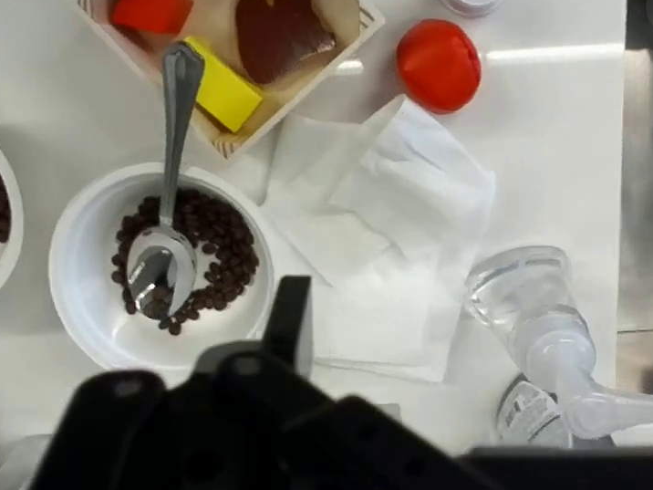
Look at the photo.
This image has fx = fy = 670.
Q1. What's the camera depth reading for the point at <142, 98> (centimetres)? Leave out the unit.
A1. 46.9

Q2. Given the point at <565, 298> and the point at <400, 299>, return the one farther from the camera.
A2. point at <400, 299>

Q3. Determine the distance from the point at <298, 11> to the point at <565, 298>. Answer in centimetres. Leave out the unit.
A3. 25.1

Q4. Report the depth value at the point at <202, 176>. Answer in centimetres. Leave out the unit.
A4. 45.0

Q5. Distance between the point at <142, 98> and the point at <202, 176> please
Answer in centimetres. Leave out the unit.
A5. 7.5

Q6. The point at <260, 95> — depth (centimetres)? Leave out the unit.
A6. 44.7

